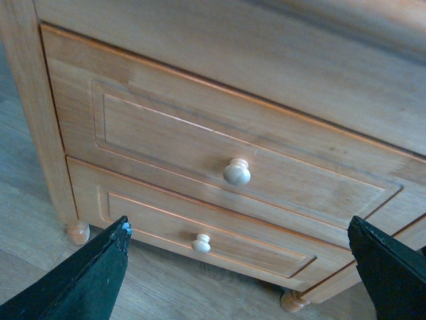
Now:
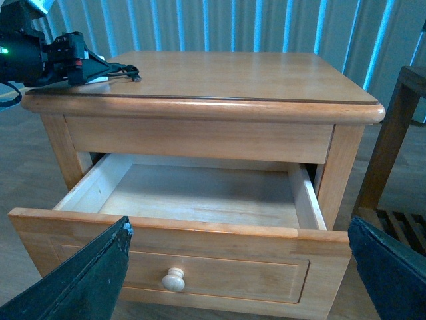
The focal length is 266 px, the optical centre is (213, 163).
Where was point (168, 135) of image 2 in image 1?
[243, 41]
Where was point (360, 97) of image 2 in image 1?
out of view
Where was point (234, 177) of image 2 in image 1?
hidden
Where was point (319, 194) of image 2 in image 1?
out of view
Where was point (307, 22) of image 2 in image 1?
out of view
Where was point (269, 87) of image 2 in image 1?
out of view
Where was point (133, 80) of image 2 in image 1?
out of view
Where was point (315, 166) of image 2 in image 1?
out of view
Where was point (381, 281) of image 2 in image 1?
on the gripper
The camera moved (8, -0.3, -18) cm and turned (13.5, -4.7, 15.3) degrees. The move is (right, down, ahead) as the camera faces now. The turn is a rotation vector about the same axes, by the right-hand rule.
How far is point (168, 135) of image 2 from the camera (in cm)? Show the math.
In image 1: (243, 41)
Lens distortion: small
Without the rotation = (243, 41) rotated by (-13.5, 4.7, -15.3) degrees = (239, 103)
Disparity in x = 239 - 168 = 71 px
Pixels from centre = 239 - 213 = 26 px
Depth = (focal length · move right - pixels from centre · move ahead) / disparity = (266 · 8 - 26 · (-18)) / 71 = (2128 - (-468)) / 71 = 2596 / 71 = 36.6 cm
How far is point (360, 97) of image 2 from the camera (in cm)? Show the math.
In image 1: out of view, so can't triangulate
Estimated depth ≈ 32.8 cm
